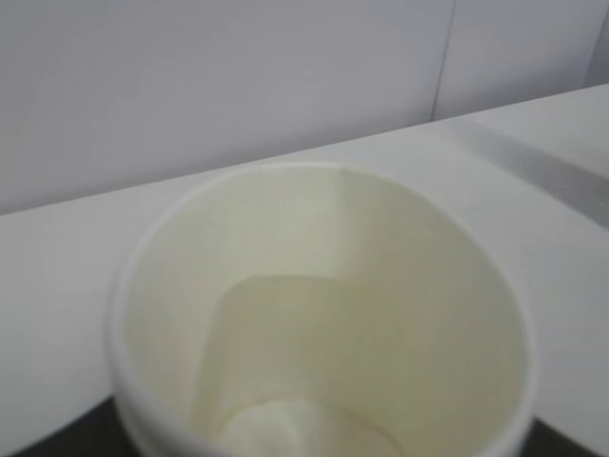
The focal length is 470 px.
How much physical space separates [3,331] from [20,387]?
0.041 meters

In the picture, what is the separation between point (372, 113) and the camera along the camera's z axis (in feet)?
1.589

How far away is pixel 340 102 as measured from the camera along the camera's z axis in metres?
0.461

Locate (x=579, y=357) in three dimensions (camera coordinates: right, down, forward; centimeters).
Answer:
(15.2, 7.9, 26.3)

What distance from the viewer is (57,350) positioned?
26.9 cm

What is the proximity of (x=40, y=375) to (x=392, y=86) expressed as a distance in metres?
0.389

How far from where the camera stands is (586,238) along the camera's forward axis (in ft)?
1.120

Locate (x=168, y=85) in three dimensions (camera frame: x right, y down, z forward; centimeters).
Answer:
(-11.0, -10.3, 37.3)

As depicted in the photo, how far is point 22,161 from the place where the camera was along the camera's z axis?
0.359 metres

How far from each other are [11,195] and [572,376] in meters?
0.406

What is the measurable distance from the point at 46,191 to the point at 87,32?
0.133 metres

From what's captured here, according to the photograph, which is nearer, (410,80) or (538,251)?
(538,251)

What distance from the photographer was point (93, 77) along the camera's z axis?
1.141 feet

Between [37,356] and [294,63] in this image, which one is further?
[294,63]

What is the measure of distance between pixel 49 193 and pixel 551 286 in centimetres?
38.1

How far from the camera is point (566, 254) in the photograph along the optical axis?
326 millimetres

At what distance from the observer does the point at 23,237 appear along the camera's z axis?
1.113ft

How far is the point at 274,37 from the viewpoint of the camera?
391mm

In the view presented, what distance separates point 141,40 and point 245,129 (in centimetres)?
11.5

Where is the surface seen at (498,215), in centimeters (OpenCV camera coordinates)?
(14.5, 0.0, 35.7)
